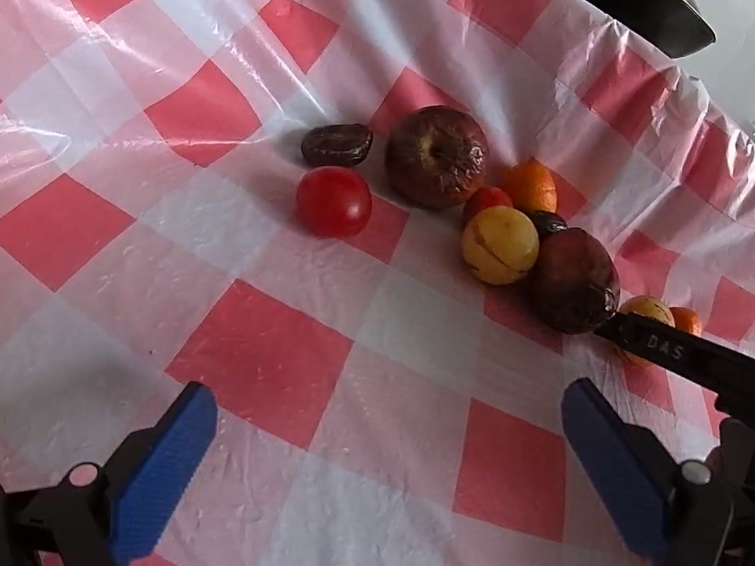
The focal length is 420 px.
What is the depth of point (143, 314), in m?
0.139
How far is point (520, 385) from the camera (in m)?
0.196
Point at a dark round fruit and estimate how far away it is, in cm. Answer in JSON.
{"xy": [329, 145], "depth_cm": 24.2}
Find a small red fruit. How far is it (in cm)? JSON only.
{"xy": [333, 204], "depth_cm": 19.8}
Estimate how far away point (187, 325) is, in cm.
14.5
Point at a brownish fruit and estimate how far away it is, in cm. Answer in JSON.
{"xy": [435, 155], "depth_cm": 24.1}
